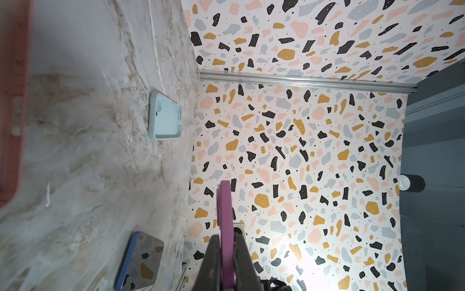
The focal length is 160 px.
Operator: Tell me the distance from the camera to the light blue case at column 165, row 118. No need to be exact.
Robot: about 33 centimetres
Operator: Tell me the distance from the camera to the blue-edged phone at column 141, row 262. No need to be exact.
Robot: about 25 centimetres
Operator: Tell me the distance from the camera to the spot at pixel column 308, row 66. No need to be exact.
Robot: about 64 centimetres
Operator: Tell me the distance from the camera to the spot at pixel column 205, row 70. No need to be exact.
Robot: about 69 centimetres
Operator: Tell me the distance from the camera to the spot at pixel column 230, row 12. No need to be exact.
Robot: about 44 centimetres
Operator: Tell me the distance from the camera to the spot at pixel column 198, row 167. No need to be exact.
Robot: about 68 centimetres
